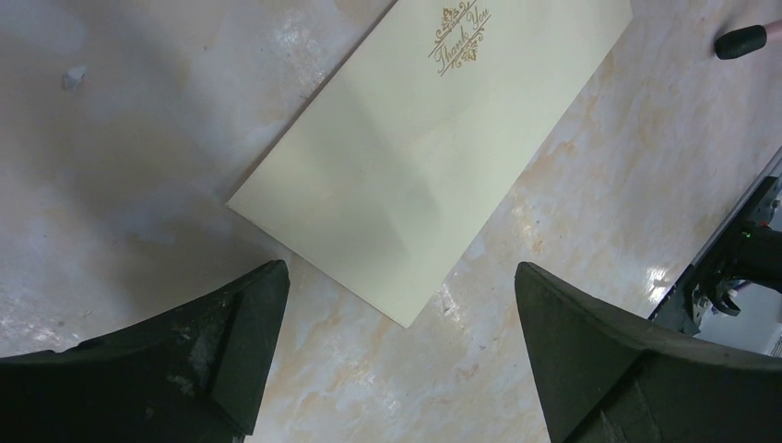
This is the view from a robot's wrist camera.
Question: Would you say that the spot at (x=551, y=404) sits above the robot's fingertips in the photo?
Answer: No

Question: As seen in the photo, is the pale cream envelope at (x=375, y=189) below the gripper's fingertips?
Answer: No

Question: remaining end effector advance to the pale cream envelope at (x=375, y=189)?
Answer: 36mm

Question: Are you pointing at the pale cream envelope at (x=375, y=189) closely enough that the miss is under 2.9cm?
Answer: Yes

